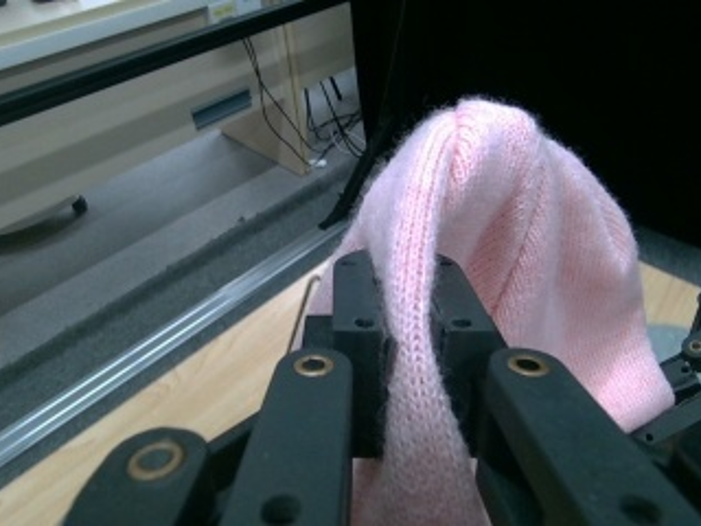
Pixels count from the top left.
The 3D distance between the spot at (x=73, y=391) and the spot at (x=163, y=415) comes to 89.5 centimetres.
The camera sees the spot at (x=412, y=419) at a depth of 8.1 centimetres.
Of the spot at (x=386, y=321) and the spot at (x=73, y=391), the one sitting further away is the spot at (x=73, y=391).
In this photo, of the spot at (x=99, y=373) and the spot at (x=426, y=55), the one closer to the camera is the spot at (x=99, y=373).
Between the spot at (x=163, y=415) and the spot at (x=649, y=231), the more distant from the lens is the spot at (x=649, y=231).
